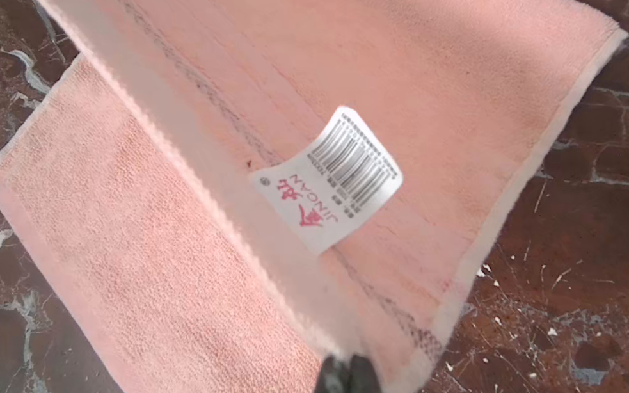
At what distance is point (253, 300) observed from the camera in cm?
30.3

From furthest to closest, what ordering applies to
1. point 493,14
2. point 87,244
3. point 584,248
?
1. point 87,244
2. point 493,14
3. point 584,248

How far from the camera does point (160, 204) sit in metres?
0.34

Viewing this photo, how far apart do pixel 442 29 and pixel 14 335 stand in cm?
37.6

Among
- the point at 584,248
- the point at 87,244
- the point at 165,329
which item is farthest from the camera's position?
the point at 87,244

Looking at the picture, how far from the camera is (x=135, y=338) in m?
0.32

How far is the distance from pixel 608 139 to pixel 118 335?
0.35 metres

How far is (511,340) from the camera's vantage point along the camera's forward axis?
0.852 feet

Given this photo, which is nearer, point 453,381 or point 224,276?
point 453,381

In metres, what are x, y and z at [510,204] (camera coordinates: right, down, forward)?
(0.123, 0.004, 0.267)

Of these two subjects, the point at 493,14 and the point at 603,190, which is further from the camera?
the point at 493,14

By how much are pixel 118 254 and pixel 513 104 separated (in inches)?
11.71

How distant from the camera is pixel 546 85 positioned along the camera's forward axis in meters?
0.27

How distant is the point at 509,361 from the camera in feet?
0.85

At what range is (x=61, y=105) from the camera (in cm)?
37.6

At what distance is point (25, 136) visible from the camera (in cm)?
38.0

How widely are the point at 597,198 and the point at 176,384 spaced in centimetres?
28.9

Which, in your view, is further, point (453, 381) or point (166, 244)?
point (166, 244)

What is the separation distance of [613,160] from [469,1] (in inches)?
5.30

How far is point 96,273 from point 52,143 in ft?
0.38

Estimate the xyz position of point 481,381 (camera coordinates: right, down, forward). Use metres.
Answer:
(0.097, 0.098, 0.261)

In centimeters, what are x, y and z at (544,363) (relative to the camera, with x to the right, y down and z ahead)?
(13.1, 8.7, 25.4)

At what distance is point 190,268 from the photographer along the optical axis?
32.0cm
